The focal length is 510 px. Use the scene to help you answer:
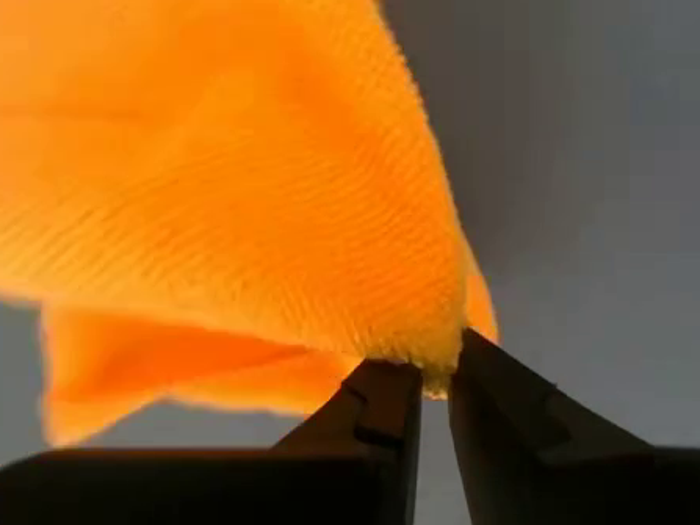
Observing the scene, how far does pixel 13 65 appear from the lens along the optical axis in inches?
6.38

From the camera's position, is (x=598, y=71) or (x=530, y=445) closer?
(x=530, y=445)

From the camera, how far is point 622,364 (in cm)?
17.6

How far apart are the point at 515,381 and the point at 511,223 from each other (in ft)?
0.316

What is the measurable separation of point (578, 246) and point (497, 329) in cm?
4.1

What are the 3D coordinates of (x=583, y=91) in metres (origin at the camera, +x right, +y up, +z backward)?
(0.066, 0.049, -0.140)

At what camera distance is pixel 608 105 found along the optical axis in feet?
0.459

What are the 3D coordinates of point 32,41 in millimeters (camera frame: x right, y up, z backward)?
(-96, 67, -158)

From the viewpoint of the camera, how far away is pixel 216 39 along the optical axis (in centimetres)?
14.1

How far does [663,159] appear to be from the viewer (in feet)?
0.468

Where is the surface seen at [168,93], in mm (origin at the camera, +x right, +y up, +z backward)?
(-52, 49, -149)

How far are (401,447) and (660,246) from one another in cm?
13.2

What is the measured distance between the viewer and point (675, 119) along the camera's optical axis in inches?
5.40

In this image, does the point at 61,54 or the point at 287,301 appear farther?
the point at 61,54

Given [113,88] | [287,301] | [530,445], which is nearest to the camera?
[530,445]

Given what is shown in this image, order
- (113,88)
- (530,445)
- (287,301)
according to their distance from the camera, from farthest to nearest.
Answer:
(113,88) → (287,301) → (530,445)

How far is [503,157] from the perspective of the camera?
0.154 meters

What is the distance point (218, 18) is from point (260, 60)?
17mm

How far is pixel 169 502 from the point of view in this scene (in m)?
0.036

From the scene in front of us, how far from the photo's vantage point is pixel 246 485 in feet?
0.115

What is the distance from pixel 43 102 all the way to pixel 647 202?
0.620 ft

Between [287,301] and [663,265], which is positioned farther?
[663,265]

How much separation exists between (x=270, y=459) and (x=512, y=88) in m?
0.137
